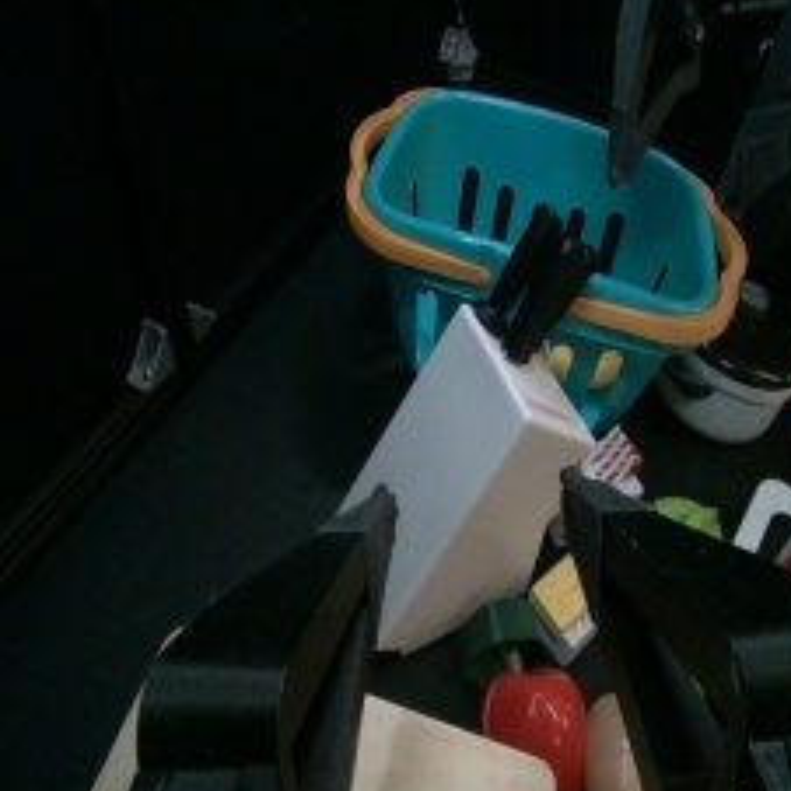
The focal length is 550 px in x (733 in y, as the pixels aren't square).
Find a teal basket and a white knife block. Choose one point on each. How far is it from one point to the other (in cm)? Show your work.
Teal basket: at (561, 194), depth ~ 46.3 cm
White knife block: at (474, 474), depth ~ 26.7 cm
Gap in the image plane ~ 18.2 cm
Depth gap = 46.3 - 26.7 = 19.6 cm
Distance = sqrt(gap in the image plane**2 + depth gap**2) = sqrt(18.2**2 + 19.6**2) = 26.7 cm
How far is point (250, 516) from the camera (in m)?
0.351
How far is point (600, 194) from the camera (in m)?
0.456
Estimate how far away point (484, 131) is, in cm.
45.0
